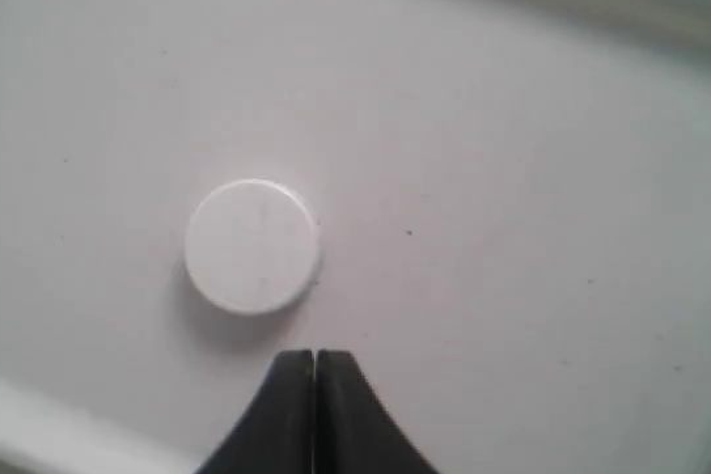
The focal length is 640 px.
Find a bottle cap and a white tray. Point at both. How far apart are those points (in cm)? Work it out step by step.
Bottle cap: at (252, 244), depth: about 19.7 cm
White tray: at (525, 139), depth: about 19.3 cm
Gap across the image: about 8.8 cm
Depth gap = 19.7 - 19.3 = 0.4 cm
Distance = sqrt(gap across the image^2 + depth gap^2) = sqrt(8.8^2 + 0.4^2) = 8.8 cm
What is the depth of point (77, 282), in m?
0.205
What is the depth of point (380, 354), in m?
0.195
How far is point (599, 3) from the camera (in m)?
0.192
